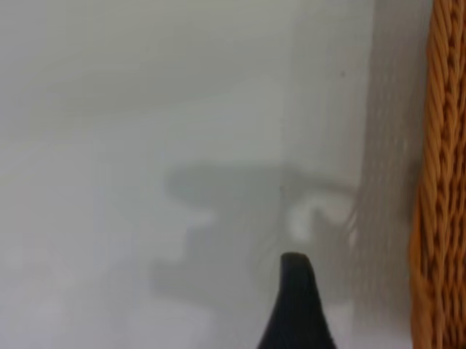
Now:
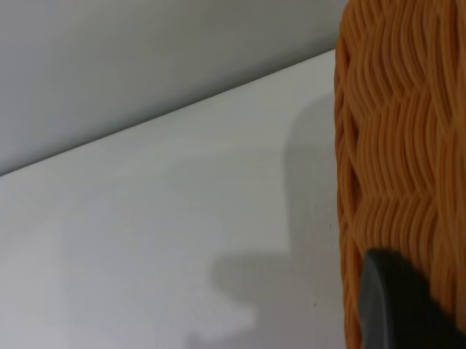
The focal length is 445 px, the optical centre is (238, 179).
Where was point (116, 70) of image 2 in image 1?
out of view
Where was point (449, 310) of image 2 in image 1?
on the gripper
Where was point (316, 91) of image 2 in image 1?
out of view
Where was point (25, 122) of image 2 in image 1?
out of view
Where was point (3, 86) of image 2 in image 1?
out of view
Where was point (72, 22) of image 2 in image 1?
out of view
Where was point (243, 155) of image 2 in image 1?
out of view
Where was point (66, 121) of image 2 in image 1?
out of view
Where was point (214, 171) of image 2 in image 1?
out of view
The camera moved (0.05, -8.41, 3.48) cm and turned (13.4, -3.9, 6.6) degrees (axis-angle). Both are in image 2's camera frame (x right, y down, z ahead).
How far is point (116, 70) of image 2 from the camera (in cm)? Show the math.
Same point in image 1: out of view, so can't triangulate
Depth ≈ 41.8 cm
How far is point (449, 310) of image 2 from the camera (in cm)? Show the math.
Same point in image 1: it moves with the camera, so can't triangulate
Depth ≈ 9.6 cm
